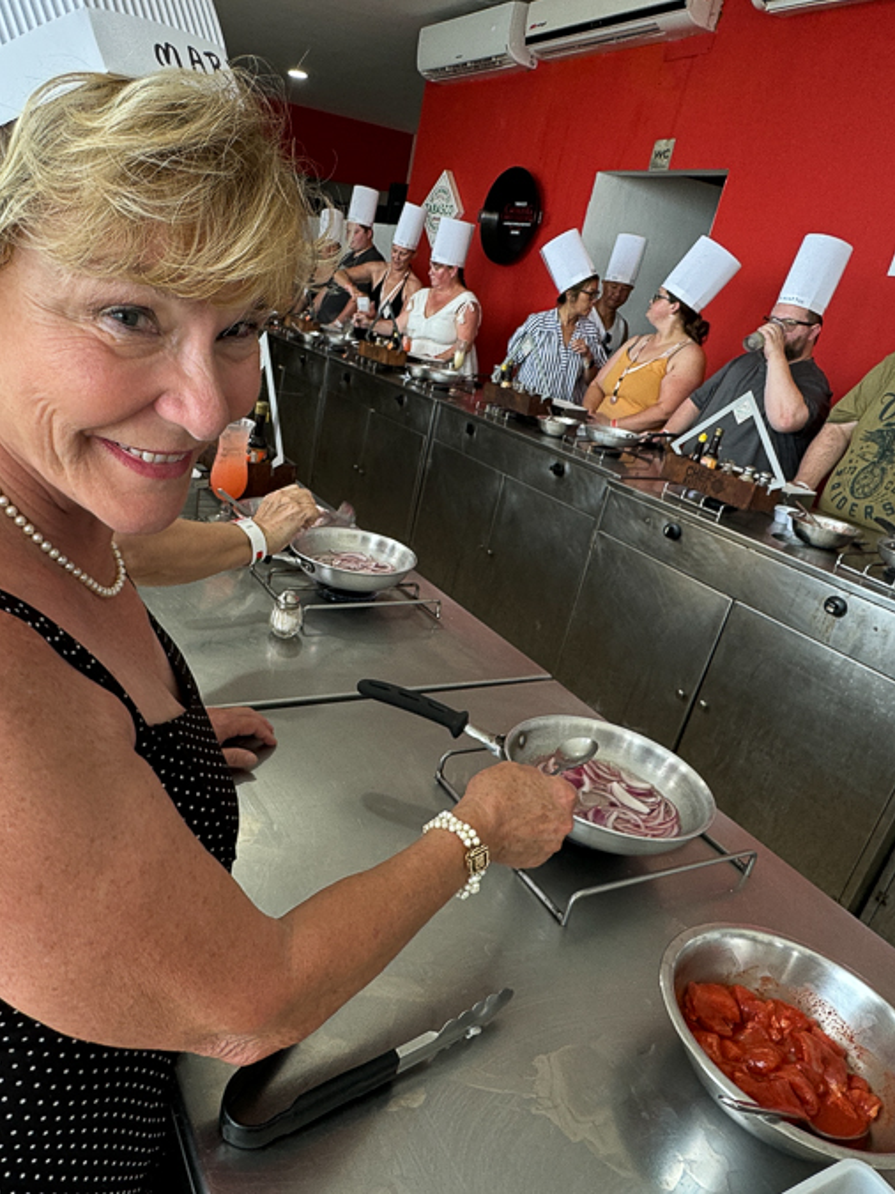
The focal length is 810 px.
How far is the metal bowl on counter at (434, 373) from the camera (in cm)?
434.8
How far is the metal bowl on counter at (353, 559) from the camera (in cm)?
174.9
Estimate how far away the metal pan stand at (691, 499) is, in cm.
273.0
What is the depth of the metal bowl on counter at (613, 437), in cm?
331.8
